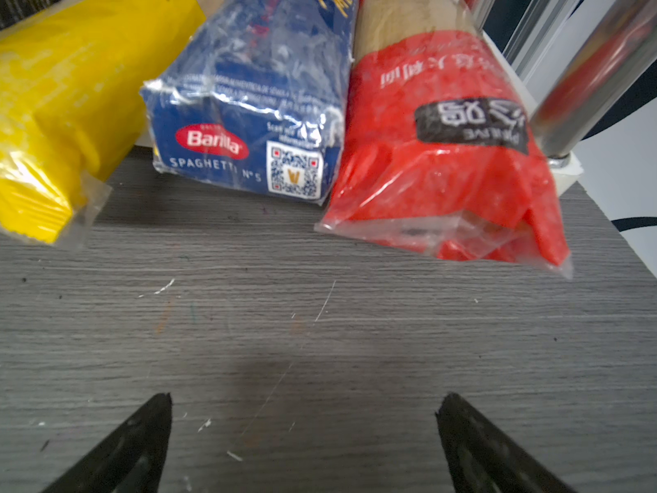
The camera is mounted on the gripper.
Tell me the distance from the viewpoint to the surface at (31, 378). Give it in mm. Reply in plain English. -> The depth of the surface at (31, 378) is 116 mm.
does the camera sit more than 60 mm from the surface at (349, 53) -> yes
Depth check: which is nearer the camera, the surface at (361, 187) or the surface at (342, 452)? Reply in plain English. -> Checking the surface at (361, 187) against the surface at (342, 452), the one with less depth is the surface at (361, 187).
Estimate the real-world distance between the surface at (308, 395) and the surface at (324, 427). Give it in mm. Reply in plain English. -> distance from the surface at (308, 395) to the surface at (324, 427) is roughly 14 mm
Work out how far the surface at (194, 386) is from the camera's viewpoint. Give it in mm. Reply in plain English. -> As far as I can tell, the surface at (194, 386) is 126 mm from the camera.
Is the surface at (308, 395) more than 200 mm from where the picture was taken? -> no
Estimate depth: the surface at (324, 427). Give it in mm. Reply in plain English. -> Seen from the camera, the surface at (324, 427) lies at a depth of 126 mm.
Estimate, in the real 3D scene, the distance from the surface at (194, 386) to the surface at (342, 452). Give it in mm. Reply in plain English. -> Between the surface at (194, 386) and the surface at (342, 452), the distance is 73 mm.
